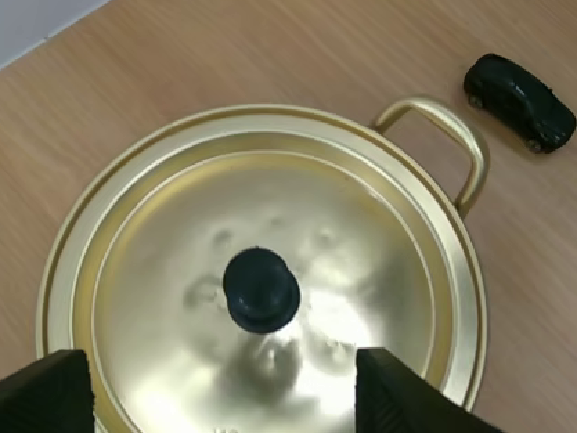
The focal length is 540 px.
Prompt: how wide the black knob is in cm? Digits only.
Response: 2.5

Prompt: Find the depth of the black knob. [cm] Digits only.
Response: 18.0

